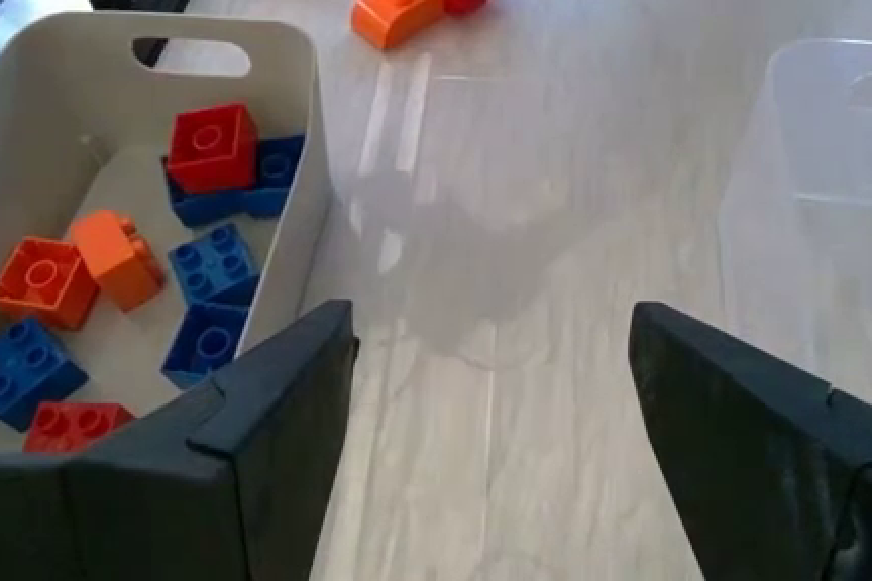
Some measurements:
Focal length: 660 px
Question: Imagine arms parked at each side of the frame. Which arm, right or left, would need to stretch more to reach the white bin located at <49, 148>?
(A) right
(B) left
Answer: A

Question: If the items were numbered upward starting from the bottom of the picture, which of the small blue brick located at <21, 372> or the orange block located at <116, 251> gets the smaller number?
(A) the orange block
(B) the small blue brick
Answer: B

